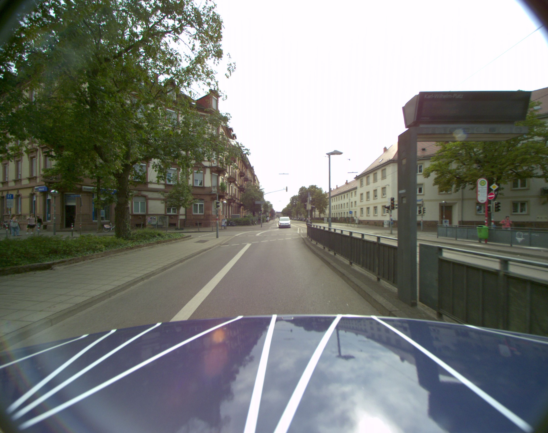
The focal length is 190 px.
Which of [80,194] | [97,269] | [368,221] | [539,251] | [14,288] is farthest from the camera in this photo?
[368,221]

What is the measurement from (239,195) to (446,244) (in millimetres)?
38303

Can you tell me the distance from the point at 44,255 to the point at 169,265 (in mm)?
3386

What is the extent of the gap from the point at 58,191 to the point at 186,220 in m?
11.6

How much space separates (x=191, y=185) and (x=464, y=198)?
116ft

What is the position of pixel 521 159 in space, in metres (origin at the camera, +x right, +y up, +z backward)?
(25.23, 6.04, -19.67)

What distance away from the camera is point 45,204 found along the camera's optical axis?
1883 cm

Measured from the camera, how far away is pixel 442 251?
937 centimetres

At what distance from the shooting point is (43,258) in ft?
17.3

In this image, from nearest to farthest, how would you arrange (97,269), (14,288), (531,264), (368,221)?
(14,288) < (97,269) < (531,264) < (368,221)

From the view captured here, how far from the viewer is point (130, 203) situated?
9413 millimetres

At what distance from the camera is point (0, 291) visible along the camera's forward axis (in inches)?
161

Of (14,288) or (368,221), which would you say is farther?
(368,221)

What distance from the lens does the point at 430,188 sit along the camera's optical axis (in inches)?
1094

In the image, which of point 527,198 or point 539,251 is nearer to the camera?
point 539,251

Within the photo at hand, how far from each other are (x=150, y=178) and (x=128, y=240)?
636 inches

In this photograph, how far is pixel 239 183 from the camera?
43.1 m

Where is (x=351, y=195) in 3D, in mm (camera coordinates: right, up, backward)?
(23924, 7389, -60108)

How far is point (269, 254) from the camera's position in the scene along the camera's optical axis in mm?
8784

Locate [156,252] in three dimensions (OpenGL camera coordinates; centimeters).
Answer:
(-537, -155, -872)

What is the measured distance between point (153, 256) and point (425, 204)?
111 ft

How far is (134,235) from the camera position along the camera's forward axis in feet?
34.5

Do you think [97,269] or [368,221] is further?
[368,221]
